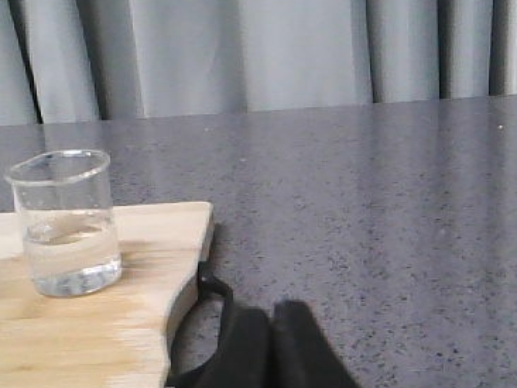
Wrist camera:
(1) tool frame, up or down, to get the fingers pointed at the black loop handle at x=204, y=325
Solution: down
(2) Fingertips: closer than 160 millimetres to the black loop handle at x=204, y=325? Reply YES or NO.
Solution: NO
